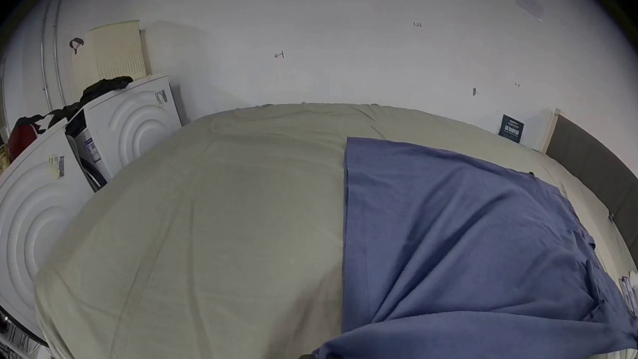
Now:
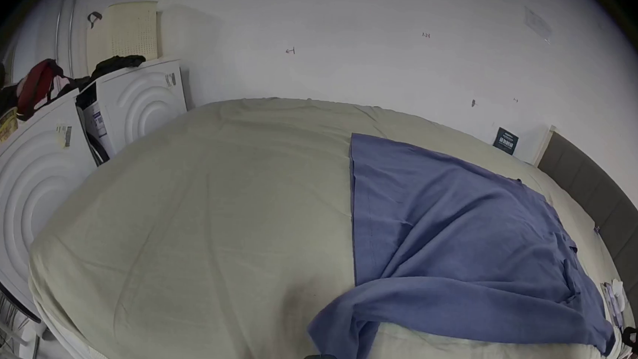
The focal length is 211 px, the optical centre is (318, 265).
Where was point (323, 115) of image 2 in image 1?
[316, 119]
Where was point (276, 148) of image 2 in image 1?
[264, 163]
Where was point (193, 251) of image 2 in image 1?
[176, 294]
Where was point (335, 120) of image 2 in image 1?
[329, 124]
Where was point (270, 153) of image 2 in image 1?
[258, 169]
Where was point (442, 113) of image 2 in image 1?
[442, 105]
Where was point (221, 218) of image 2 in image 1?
[203, 254]
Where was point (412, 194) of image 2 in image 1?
[416, 205]
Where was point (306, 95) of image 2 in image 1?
[300, 99]
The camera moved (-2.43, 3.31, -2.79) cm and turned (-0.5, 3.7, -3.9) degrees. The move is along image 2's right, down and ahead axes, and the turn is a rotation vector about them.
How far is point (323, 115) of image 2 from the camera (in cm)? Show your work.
In image 1: (316, 119)
Lens distortion: too large to triangulate
Estimated depth ≈ 55.4 cm
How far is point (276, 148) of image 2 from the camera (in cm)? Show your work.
In image 1: (264, 163)
Lens distortion: too large to triangulate
Estimated depth ≈ 36.0 cm
